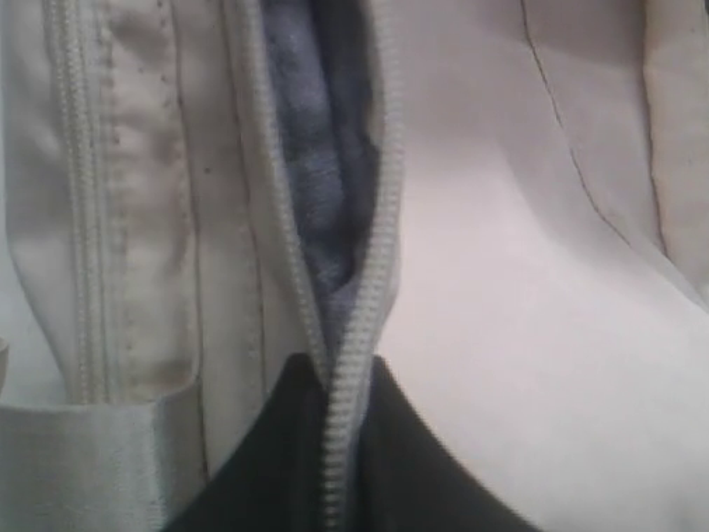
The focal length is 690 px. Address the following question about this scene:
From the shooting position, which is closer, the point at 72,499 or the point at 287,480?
the point at 287,480

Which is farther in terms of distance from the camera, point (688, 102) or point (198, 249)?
point (688, 102)

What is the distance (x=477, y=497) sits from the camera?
0.08 meters

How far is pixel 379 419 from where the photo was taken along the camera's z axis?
9.5cm

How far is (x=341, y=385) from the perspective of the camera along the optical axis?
103mm

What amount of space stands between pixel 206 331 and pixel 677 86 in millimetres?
278

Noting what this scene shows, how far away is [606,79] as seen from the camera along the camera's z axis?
12.62 inches

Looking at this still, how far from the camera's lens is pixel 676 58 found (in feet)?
1.06

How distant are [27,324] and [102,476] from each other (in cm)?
12.9

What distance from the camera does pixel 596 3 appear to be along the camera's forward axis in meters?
0.32

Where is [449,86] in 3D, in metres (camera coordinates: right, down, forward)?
(0.037, -0.071, 0.273)

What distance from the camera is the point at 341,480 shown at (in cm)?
9.6

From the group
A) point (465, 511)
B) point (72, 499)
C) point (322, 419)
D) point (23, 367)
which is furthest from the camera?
point (23, 367)

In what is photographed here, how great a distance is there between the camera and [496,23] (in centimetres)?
29.4

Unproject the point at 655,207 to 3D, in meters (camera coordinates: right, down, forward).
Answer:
(0.136, -0.027, 0.322)

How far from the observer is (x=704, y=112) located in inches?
12.69

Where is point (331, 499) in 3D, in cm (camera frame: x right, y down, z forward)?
(-0.3, 3.1, 9.4)

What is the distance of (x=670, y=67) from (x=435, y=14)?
4.89 inches

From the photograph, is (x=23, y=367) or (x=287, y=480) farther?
(x=23, y=367)

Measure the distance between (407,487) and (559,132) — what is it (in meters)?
0.25

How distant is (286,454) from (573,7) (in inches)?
11.27

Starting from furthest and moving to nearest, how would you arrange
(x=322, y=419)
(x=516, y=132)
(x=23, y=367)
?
(x=516, y=132) → (x=23, y=367) → (x=322, y=419)

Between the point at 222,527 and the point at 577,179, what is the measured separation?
265 millimetres
